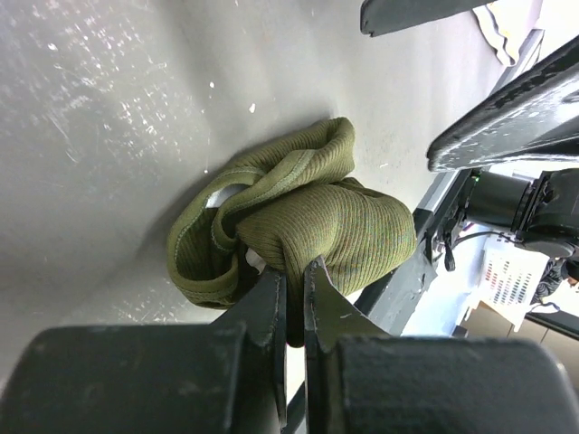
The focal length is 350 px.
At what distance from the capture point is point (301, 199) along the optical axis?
0.438 ft

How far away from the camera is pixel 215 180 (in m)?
0.13

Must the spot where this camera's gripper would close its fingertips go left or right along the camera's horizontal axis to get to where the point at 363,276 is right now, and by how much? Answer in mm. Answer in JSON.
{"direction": "right", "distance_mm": 29}

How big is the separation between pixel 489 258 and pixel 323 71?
0.70m

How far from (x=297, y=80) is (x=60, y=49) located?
8.7cm

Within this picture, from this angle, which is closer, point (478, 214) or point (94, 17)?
point (94, 17)

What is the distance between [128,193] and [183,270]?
0.03 meters

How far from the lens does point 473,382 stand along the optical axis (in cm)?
3.1

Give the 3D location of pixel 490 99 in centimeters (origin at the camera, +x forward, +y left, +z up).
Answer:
(8.9, -5.0, 3.0)

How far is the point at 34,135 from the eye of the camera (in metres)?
0.08

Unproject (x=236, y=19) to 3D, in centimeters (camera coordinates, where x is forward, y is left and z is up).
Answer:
(11.4, 1.9, 6.5)

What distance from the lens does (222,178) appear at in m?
0.13

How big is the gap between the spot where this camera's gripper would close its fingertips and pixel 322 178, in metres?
0.04

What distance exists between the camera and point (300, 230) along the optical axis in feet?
0.41

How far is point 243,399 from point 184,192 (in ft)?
0.29

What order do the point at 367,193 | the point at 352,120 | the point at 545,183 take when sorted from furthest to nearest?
the point at 545,183 > the point at 352,120 > the point at 367,193

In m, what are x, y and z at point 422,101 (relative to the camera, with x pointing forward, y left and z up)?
(0.256, -0.093, 0.085)

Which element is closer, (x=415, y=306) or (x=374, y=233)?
(x=374, y=233)

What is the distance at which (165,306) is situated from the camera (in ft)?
0.43

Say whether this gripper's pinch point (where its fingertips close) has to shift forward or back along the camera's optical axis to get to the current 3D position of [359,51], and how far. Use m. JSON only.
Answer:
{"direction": "forward", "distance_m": 0.025}

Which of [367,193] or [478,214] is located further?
[478,214]

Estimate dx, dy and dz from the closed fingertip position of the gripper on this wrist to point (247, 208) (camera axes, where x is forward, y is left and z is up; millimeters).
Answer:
(-17, 18, 23)

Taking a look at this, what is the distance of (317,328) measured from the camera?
0.244ft

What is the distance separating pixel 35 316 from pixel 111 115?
59mm

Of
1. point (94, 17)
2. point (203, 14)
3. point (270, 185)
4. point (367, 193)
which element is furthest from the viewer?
point (367, 193)

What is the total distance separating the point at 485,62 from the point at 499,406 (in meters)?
0.40

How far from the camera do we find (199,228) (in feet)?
0.41
